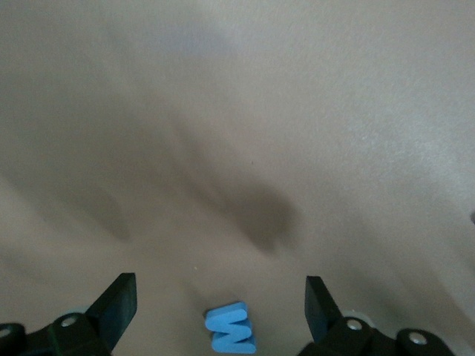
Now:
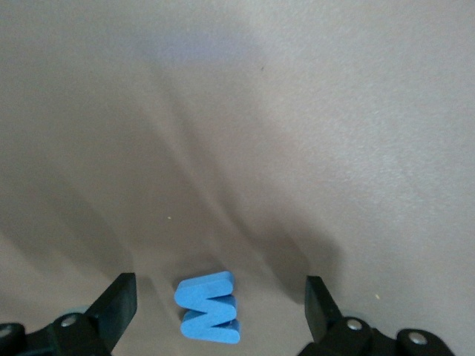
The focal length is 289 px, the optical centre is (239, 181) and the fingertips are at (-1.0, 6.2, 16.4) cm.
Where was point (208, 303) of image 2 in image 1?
[230, 327]
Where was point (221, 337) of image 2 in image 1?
[242, 350]
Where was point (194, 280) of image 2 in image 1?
[217, 310]
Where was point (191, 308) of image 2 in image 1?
[218, 330]
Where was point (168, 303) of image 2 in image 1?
[201, 330]
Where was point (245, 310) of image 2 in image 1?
[258, 328]
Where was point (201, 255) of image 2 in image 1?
[221, 291]
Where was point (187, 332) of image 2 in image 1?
[217, 348]
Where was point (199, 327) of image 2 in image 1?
[225, 344]
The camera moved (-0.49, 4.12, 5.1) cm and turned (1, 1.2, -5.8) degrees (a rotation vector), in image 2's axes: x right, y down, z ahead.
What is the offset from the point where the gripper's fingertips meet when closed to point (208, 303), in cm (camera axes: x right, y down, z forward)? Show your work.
Match in image 1: (230, 327)
Lens distortion: small
Without the rotation = (230, 327) rotated by (-1, -1.2, 5.8) degrees = (209, 332)
Shift in y = 332 - 303 = 29 px
Pixels from centre = 332 - 181 = 151 px
Depth = (focal length · move down - pixels from centre · move ahead) / shift = (289 · 4.12 - 151 · 5.1) / 29 = (1190.68 - 770.1) / 29 = 420.58 / 29 = 14.5 cm
Right of the camera = (x - centre x) · depth / focal length = (208 - 239) · 14.5 / 289 = -1.6 cm
Down from the camera = (y - centre y) · depth / focal length = (303 - 181) · 14.5 / 289 = 6.1 cm
Offset = (right, down, depth) - fingertips = (-1.6, 6.1, 14.5) - (-1.0, 6.2, 16.4) = (-0.6, -0.1, -1.9) cm
Between the fingers? yes
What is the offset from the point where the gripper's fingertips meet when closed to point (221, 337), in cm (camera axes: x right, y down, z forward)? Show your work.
Match in image 1: (242, 350)
Lens distortion: small
Without the rotation = (242, 350) rotated by (-1, -1.2, 5.8) degrees = (218, 356)
Shift in y = 356 - 337 = 19 px
Pixels from centre = 356 - 181 = 175 px
Depth = (focal length · move down - pixels from centre · move ahead) / shift = (289 · 4.12 - 175 · 5.1) / 19 = (1190.68 - 892.5) / 19 = 298.18 / 19 = 15.7 cm
Right of the camera = (x - centre x) · depth / focal length = (221 - 239) · 15.7 / 289 = -1.0 cm
Down from the camera = (y - centre y) · depth / focal length = (337 - 181) · 15.7 / 289 = 8.5 cm
Offset = (right, down, depth) - fingertips = (-1.0, 8.5, 15.7) - (-1.0, 6.2, 16.4) = (0.0, 2.3, -0.7) cm
Between the fingers? no
